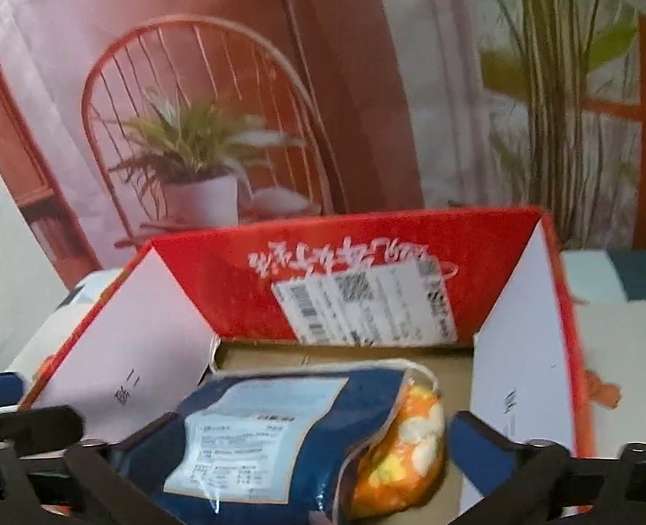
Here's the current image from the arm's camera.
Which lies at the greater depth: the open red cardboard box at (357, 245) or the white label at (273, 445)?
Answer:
The open red cardboard box.
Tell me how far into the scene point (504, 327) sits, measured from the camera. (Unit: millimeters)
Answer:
266 mm.
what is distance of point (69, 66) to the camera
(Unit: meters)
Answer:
0.583 m.
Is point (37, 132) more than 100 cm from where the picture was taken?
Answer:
No.
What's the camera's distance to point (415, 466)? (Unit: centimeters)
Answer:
23.6 cm.
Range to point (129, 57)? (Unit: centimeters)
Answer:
55.1 cm.
